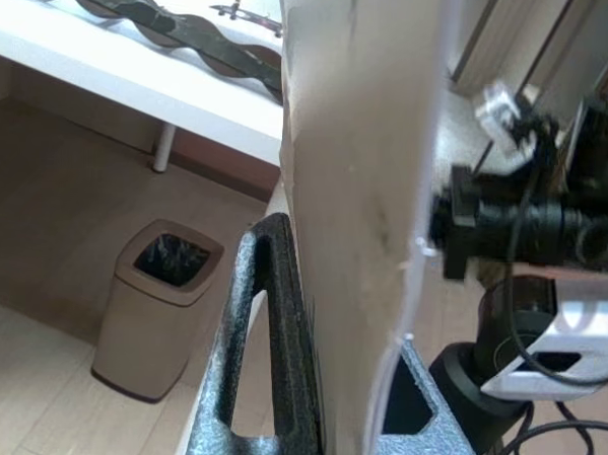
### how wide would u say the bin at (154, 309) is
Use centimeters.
16.7

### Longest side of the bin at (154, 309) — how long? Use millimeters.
354

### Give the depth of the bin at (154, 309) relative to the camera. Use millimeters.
1178

